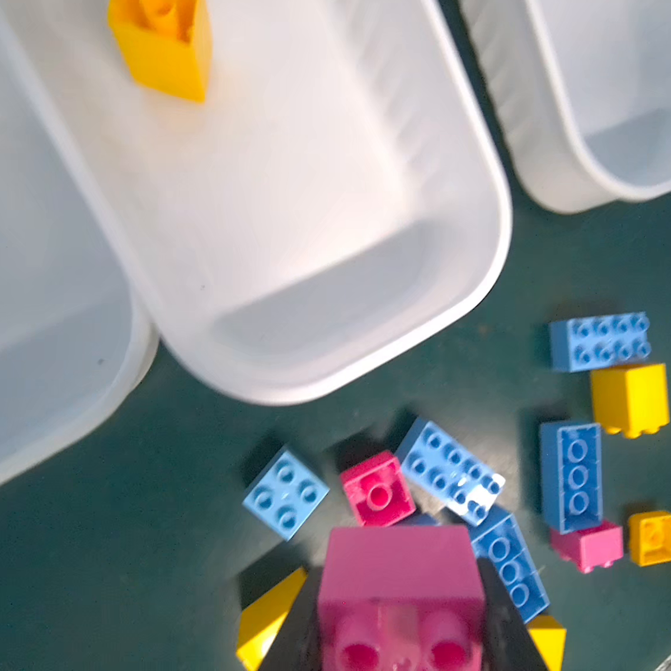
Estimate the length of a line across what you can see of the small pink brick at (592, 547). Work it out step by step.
True size ≈ 4.1 cm
Edges: (558, 553), (622, 542)
Size in the image = √((622 − 558)² + (553 − 542)²) = 65 px
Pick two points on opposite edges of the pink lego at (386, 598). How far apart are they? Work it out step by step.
True size ≈ 3.2 cm
Edges: (317, 598), (484, 598)
Size in the image = 484 − 317 = 167 px
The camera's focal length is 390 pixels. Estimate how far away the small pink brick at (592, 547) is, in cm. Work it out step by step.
Distance = focal length × true size / size in the image = 390 × 4.1 / 65 = 24.6 cm
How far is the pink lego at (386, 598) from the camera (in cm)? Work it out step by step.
Distance = focal length × true size / size in the image = 390 × 3.2 / 167 = 7.5 cm
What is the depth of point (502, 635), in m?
0.070
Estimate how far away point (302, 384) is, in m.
0.166
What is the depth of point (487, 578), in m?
0.086
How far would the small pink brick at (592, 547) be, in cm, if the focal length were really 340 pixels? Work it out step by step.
Distance = focal length × true size / size in the image = 340 × 4.1 / 65 = 21.4 cm
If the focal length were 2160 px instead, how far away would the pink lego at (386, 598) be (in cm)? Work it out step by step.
Distance = focal length × true size / size in the image = 2160 × 3.2 / 167 = 41.4 cm
